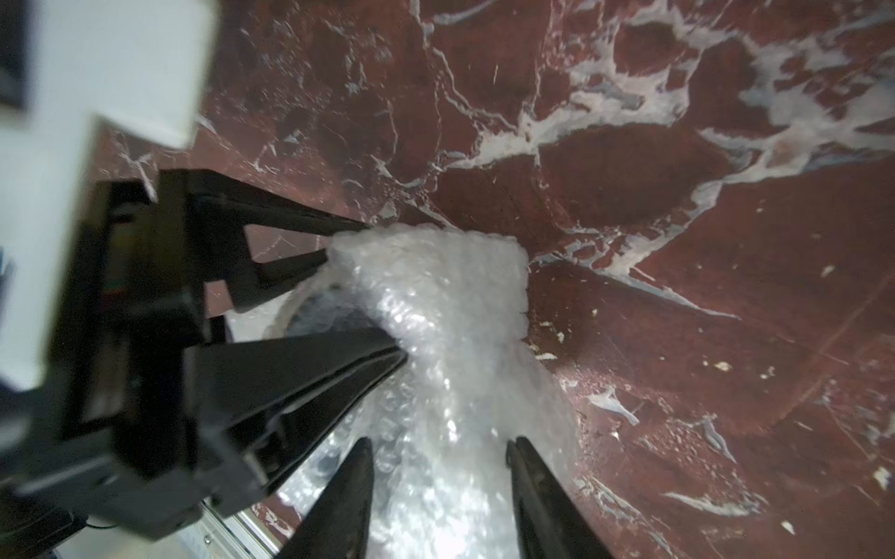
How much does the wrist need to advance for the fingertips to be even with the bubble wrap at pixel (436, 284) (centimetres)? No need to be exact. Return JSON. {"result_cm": 4}
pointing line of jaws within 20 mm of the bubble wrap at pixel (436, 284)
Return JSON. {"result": false}
